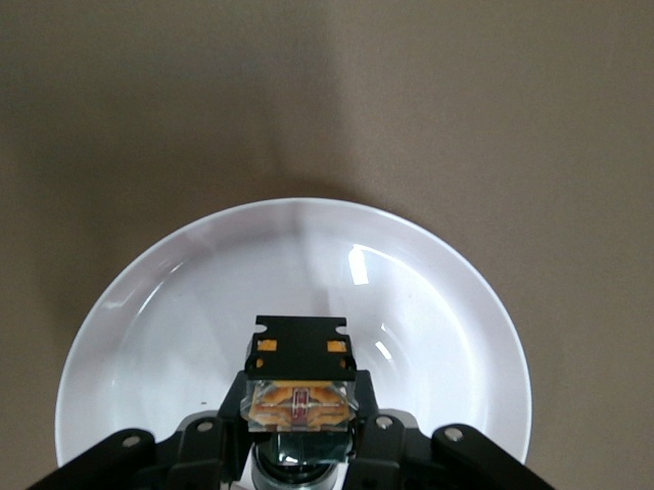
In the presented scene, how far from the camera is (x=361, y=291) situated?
16.3 centimetres

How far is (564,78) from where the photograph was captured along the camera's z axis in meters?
0.162

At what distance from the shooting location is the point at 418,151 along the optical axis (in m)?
0.161

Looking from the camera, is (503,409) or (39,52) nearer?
(39,52)

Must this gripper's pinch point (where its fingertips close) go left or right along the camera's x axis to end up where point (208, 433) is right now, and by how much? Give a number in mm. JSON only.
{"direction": "left", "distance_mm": 24}

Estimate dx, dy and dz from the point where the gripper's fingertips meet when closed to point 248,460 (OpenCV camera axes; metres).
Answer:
(-0.023, 0.031, 0.003)

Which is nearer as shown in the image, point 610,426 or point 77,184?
point 77,184

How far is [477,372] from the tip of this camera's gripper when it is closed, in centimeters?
7.5

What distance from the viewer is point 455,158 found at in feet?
0.533

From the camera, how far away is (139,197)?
0.154 m

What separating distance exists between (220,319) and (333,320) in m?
0.049

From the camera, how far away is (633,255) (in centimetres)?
17.5

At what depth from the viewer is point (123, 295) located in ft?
0.478

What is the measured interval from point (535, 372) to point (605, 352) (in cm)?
3.4

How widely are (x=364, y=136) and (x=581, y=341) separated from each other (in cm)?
13.6

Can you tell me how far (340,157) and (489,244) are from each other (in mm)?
74

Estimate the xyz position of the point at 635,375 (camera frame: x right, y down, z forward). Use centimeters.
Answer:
(14.4, 6.0, 18.4)

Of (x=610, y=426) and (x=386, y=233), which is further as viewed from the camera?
(x=610, y=426)

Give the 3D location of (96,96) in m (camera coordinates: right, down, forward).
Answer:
(-0.088, -0.057, 0.147)

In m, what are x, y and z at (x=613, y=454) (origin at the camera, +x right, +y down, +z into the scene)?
(0.137, 0.100, 0.189)

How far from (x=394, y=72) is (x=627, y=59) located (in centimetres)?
9.8

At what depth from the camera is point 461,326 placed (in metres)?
0.165

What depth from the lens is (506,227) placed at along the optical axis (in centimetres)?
16.8

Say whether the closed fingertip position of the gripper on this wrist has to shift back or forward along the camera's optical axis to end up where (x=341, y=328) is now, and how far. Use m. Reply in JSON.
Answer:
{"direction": "back", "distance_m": 0.023}

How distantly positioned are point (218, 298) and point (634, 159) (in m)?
0.186
